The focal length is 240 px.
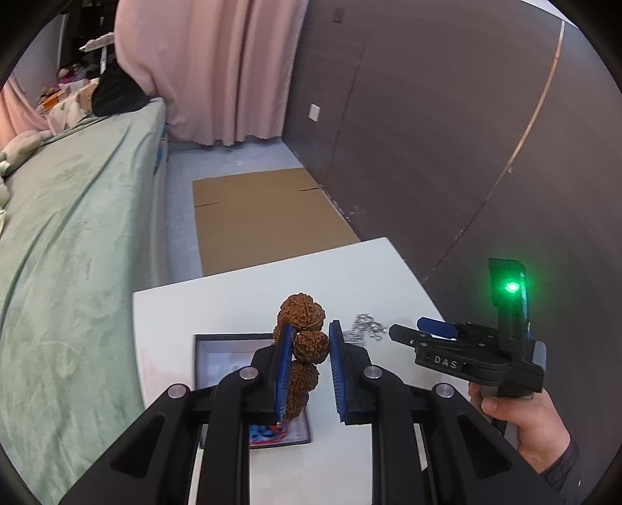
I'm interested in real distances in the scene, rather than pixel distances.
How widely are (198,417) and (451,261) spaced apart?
2.561ft

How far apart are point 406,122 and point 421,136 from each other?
83 millimetres

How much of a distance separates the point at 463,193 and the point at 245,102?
4.408ft

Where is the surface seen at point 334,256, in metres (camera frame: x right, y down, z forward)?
(0.040, -0.015, 0.392)

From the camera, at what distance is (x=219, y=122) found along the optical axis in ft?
4.130

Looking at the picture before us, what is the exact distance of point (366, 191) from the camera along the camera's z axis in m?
0.974

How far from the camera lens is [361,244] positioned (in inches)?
16.54

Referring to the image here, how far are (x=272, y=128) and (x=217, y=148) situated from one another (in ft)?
1.348

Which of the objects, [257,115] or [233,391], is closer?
[233,391]

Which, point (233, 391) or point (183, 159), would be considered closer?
point (233, 391)

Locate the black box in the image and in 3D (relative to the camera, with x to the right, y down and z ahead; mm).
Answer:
[202, 361], at (-112, 99, 216)

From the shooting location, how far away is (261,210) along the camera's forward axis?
3.632 feet

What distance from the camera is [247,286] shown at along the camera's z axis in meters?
0.329

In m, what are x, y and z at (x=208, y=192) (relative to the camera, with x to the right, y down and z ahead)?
(-0.536, -0.384, 1.128)

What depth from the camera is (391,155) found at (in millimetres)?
784

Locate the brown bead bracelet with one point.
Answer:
[302,342]

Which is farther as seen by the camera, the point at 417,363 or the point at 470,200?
the point at 470,200

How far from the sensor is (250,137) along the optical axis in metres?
1.570

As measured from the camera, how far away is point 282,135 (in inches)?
63.21
